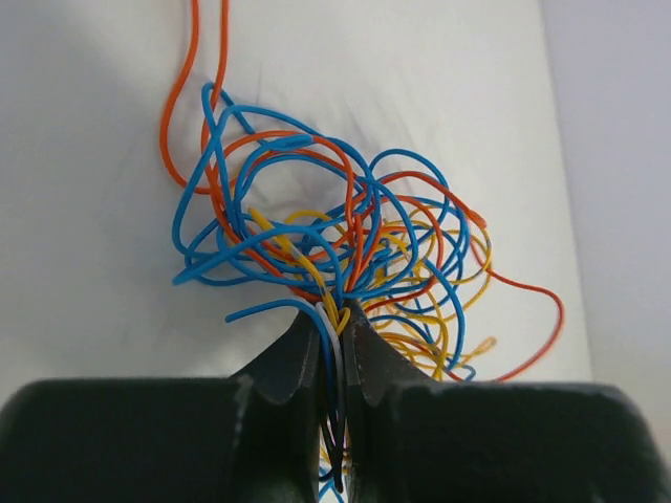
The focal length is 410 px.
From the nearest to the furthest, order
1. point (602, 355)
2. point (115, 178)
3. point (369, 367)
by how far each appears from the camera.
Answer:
point (369, 367)
point (115, 178)
point (602, 355)

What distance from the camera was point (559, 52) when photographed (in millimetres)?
238

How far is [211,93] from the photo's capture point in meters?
0.116

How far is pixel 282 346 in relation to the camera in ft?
0.314

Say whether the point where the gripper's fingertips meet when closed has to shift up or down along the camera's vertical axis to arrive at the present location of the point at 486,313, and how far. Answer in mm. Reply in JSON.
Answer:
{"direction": "down", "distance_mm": 21}

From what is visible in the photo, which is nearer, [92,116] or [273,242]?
[92,116]

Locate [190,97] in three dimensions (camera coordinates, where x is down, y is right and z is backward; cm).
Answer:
(-4.4, -4.1, -11.3)

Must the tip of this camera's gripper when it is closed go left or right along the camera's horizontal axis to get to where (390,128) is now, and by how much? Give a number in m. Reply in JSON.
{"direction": "right", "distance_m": 0.023}

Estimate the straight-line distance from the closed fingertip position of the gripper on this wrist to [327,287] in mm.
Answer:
24

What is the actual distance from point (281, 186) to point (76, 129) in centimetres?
6.0

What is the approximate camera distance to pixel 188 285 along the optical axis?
12.6cm

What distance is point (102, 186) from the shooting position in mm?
103

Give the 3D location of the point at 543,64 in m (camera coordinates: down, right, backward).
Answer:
(-0.116, 0.124, -0.245)

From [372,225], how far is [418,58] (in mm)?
85

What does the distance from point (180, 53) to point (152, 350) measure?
8.5cm

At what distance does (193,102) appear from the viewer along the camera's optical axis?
0.372 ft

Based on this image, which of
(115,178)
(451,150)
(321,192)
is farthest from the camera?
(451,150)

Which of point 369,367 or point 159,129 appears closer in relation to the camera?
point 369,367

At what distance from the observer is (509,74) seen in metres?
0.221

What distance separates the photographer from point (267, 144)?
123 mm

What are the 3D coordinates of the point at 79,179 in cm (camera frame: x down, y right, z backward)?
(-1.9, -6.3, -10.0)

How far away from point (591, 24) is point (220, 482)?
27.3 cm

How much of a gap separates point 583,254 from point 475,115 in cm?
24.0

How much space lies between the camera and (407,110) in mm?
173

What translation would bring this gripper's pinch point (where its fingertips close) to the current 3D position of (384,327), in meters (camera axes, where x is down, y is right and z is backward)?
(0.011, 0.020, -0.015)

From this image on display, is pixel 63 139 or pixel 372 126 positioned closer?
pixel 63 139

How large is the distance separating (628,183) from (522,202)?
83 mm
